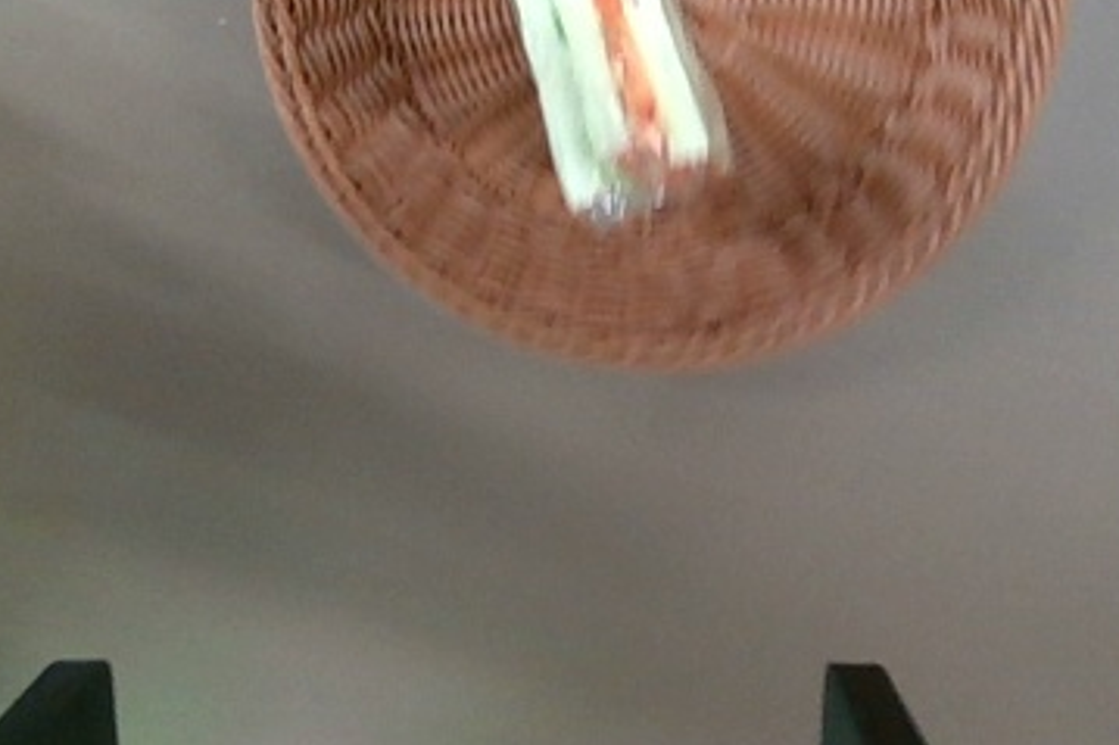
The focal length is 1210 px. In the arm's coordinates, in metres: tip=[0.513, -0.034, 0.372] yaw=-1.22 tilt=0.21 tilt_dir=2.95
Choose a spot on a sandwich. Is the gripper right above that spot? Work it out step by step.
Sandwich: pixel (603, 14)
Spot straight below the gripper: (609, 199)
Offset right in the picture ≈ -0.005 m
Offset up in the picture ≈ 0.054 m
Picture right, in the arm's axes = (cos(yaw), sin(yaw)) = (cos(-1.22), sin(-1.22)) = (0.344, -0.939)
Picture up, in the arm's axes = (-sin(yaw), cos(yaw)) = (0.939, 0.344)
Move = offset right · picture right + offset up · picture up = -0.005 · (0.344, -0.939) + 0.054 · (0.939, 0.344) = (0.049, 0.023) m
New position = tip + move = (0.513, -0.034) + (0.049, 0.023) = (0.562, -0.011) m
Length of the move = √(0.049² + 0.023²) = 0.054 m
Lined up (within 0.02 m)? 0.054 ≥ 0.02, so no
